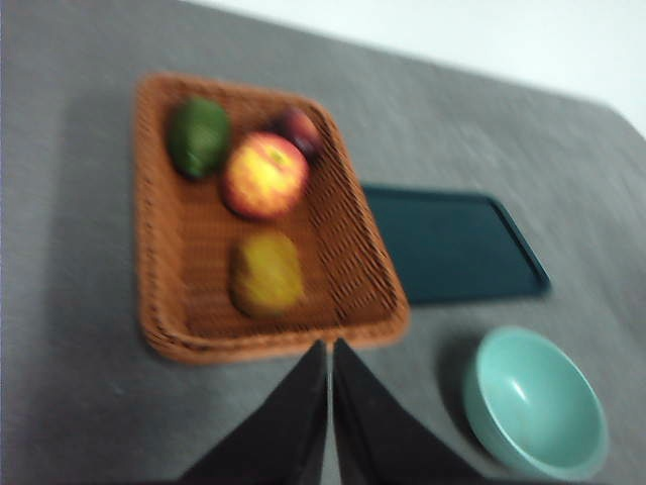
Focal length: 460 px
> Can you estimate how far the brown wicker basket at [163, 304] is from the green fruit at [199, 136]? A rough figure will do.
17 cm.
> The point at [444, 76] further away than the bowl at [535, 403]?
Yes.
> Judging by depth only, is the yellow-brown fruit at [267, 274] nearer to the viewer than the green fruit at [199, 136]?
Yes.
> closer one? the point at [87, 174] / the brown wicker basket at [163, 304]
The brown wicker basket at [163, 304].
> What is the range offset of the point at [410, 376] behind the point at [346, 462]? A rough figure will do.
30 cm.
